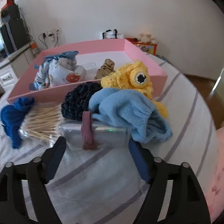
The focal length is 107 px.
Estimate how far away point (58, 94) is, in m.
0.15
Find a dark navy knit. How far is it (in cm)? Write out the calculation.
Location: (77, 101)
Endpoints: (66, 119), (90, 81)
Size in the image = sqrt((90 - 66)**2 + (119 - 81)**2) = 45 px
Real size ~ 5.5 cm
Distance = focal length * real size / size in the image = 107 * 5.5 / 45 = 13.1 cm
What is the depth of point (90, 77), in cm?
22.2
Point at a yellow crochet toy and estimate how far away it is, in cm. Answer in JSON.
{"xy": [132, 79], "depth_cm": 10.7}
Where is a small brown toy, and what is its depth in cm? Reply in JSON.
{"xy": [106, 69], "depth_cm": 19.0}
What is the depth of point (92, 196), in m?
0.09
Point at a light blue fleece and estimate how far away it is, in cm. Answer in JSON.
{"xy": [125, 112], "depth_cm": 8.8}
